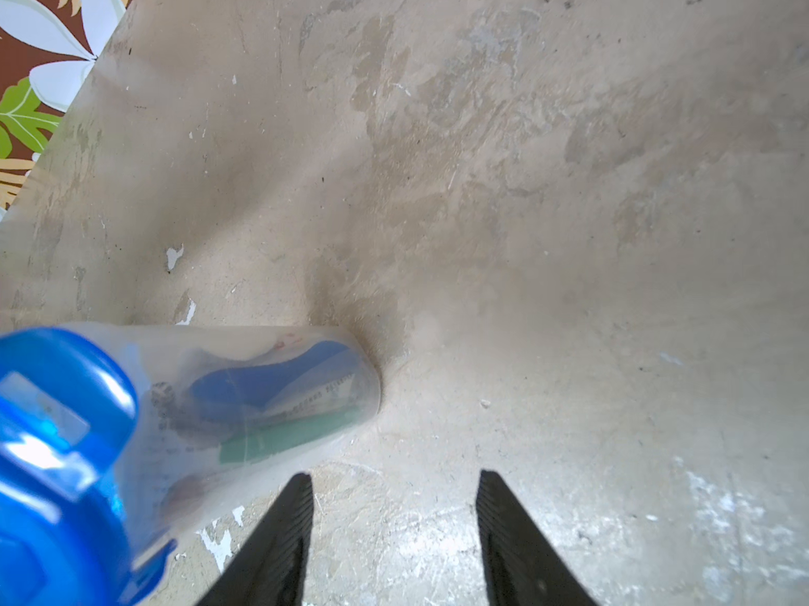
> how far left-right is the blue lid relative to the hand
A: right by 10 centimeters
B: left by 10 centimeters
B
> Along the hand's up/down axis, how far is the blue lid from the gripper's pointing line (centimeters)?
Up by 2 centimeters.
